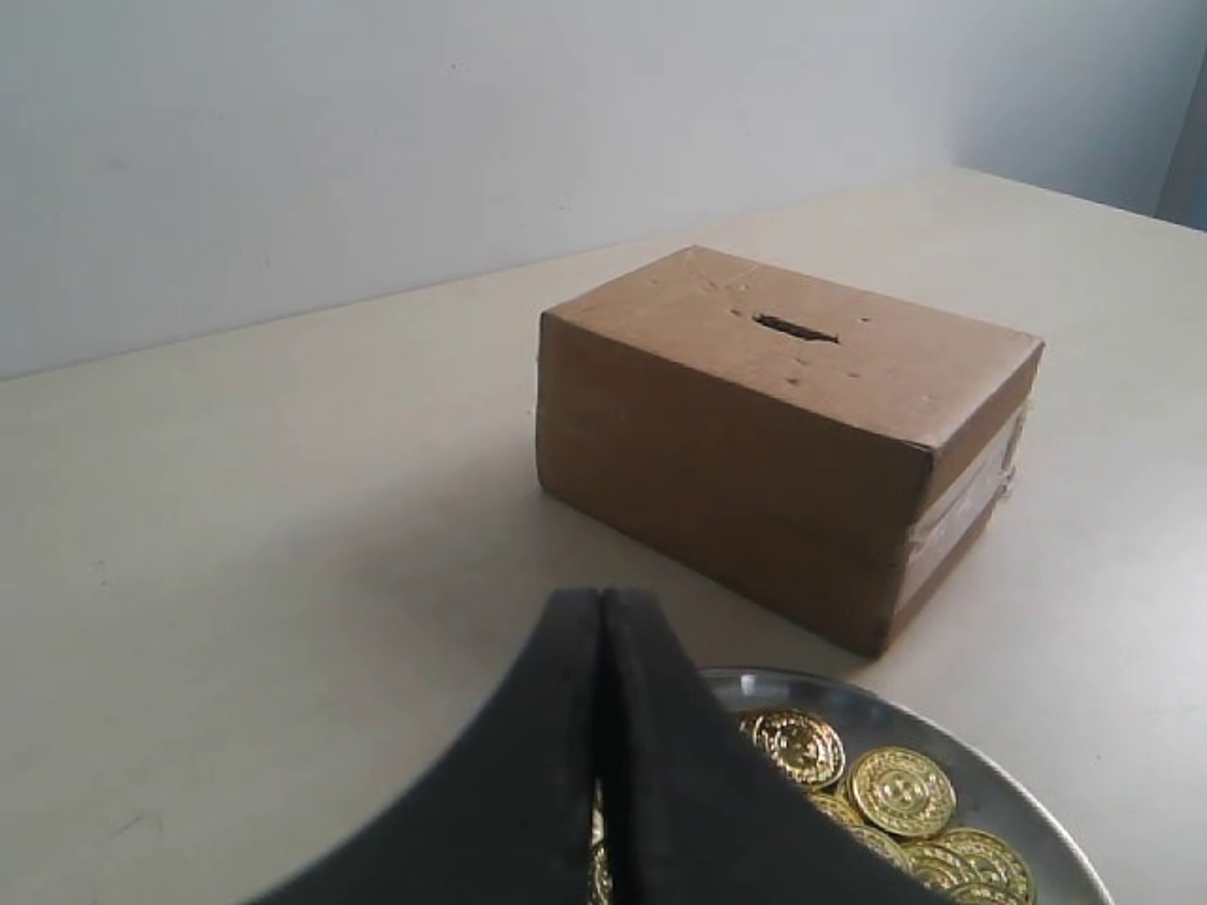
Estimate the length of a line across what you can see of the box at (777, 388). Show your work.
Actual span ≈ 16.3 cm
Edges: (725, 582), (808, 277)
Span in the image = √((808 − 725)² + (582 − 277)²) = 316 px
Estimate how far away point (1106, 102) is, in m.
1.199
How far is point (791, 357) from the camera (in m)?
0.405
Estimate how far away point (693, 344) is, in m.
0.415
